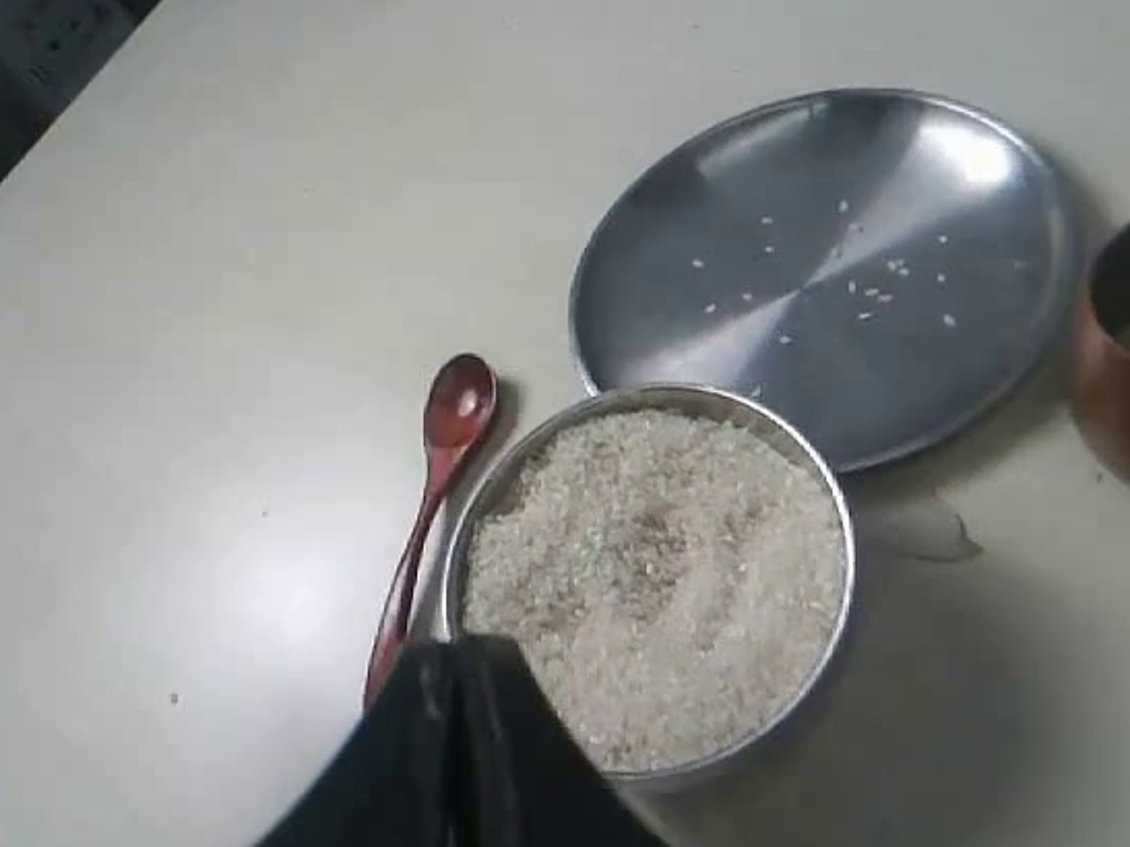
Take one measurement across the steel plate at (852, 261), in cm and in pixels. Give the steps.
Real size ≈ 19.7 cm
Edge pixels: (622, 198), (1053, 336)
Size in the image = √((1053 - 622)² + (336 - 198)²) = 453 px
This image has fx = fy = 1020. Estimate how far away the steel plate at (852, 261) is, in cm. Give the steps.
Distance from the camera = focal length × real size / size in the image = 1020 × 19.7 / 453 = 44.4 cm
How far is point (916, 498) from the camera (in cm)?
36.7
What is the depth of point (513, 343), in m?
0.502
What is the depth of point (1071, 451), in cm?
35.3
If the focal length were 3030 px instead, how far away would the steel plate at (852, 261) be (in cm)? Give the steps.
Distance from the camera = focal length × real size / size in the image = 3030 × 19.7 / 453 = 131.8 cm
